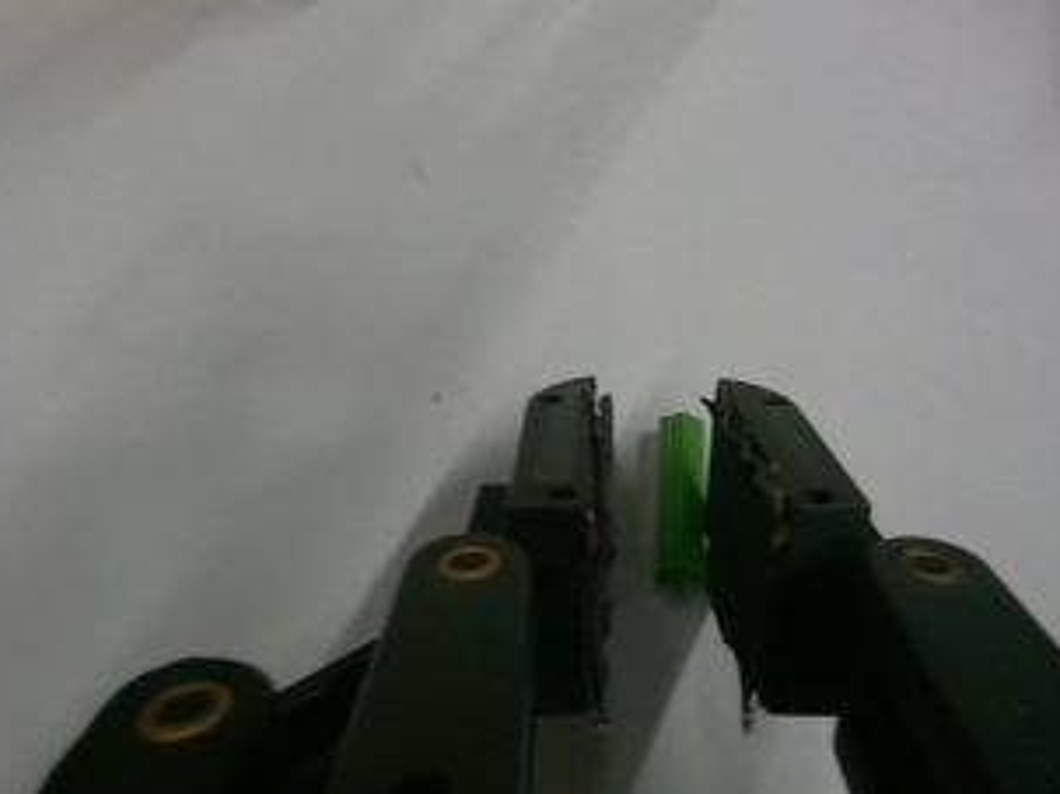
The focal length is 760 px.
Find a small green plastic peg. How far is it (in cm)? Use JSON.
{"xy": [683, 501], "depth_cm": 9.5}
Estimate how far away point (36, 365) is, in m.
0.106
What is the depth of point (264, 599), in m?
0.098
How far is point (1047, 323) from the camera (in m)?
0.146
